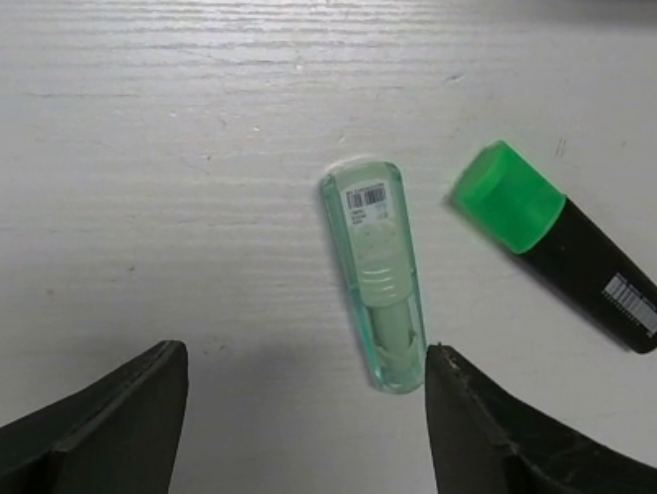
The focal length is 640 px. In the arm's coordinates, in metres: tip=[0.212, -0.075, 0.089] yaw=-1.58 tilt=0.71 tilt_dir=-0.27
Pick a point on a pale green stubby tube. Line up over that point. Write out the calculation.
Pale green stubby tube: at (365, 205)
Where the gripper would land: (263, 289)
Offset right in the picture ≈ 0.033 m
Offset up in the picture ≈ 0.029 m
Picture right, in the arm's axes = (cos(yaw), sin(yaw)) = (cos(-1.58), sin(-1.58)) = (-0.009, -1.000)
Picture up, in the arm's axes = (-sin(yaw), cos(yaw)) = (1.000, -0.009)
Move = offset right × picture right + offset up × picture up = 0.033 × (-0.009, -1.000) + 0.029 × (1.000, -0.009) = (0.029, -0.033) m
New position = tip + move = (0.212, -0.075) + (0.029, -0.033) = (0.241, -0.108) m
Length of the move = √(0.029² + (-0.033)²) = 0.044 m
Lined up before the move (within 0.02 m)? 0.044 ≥ 0.02, so no
